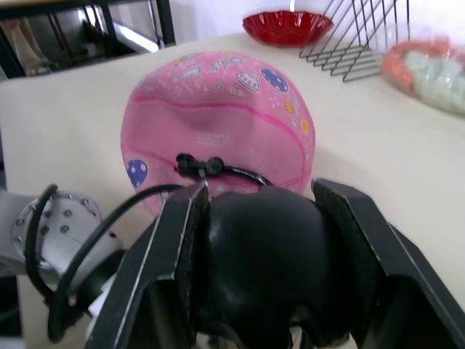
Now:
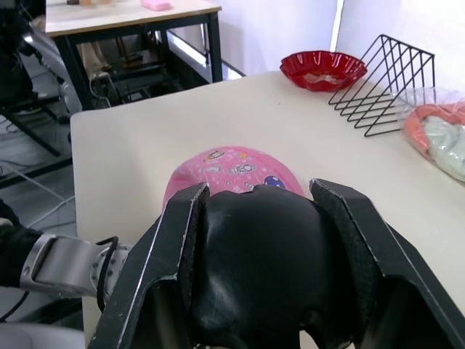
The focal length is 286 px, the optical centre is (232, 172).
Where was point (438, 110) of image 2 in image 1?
[417, 44]
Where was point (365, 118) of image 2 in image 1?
[338, 67]
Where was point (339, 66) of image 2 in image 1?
[302, 25]
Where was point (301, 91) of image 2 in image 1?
[268, 49]
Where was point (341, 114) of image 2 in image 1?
[314, 65]
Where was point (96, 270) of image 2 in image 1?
[23, 228]
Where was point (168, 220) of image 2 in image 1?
on the gripper
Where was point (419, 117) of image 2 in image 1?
[398, 53]
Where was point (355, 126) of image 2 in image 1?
[331, 74]
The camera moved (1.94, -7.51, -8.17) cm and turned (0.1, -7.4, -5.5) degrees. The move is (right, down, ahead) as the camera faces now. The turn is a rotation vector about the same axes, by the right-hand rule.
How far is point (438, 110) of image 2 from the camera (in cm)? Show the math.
Match in image 1: (417, 44)
Lens distortion: small
Without the rotation = (417, 44) rotated by (-0.1, 7.4, 5.5) degrees = (488, 53)
Parallax in y = 53 - 110 = -57 px
Pixels from centre = 53 - 172 = -119 px
Depth = (focal length * move down - pixels from centre * move ahead) / parallax = (286 * (-7.51) - (-119) * (-8.17)) / (-57) = (-2147.86 - 972.23) / (-57) = -3120.09 / (-57) = 54.7 cm
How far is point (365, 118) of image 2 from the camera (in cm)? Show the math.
Match in image 1: (338, 67)
Lens distortion: small
Without the rotation = (338, 67) rotated by (-0.1, 7.4, 5.5) degrees = (393, 74)
Parallax in y = 74 - 118 = -44 px
Pixels from centre = 74 - 172 = -98 px
Depth = (focal length * move down - pixels from centre * move ahead) / parallax = (286 * (-7.51) - (-98) * (-8.17)) / (-44) = (-2147.86 - 800.66) / (-44) = -2948.52 / (-44) = 67.0 cm
